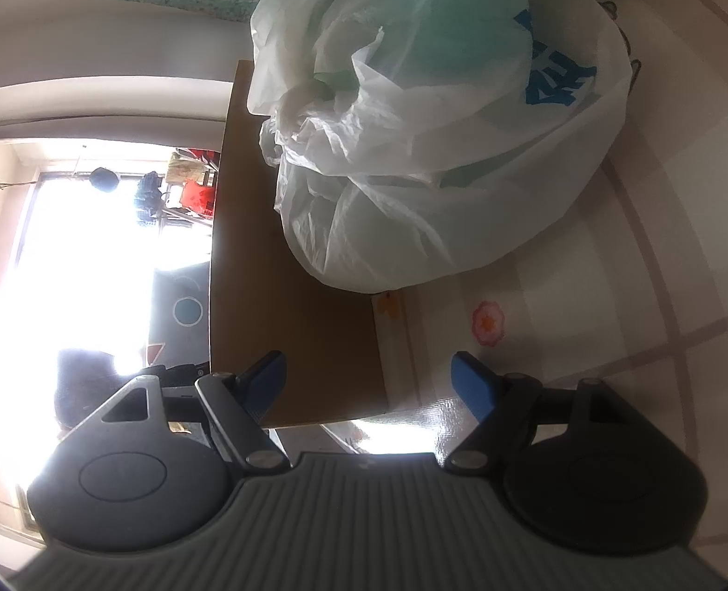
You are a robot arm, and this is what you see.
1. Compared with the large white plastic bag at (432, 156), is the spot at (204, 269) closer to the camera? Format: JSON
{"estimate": false}
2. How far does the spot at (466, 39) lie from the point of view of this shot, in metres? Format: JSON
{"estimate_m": 0.10}
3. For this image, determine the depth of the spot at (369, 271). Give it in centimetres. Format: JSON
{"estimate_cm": 16}
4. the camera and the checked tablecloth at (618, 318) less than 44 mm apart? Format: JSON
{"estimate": false}
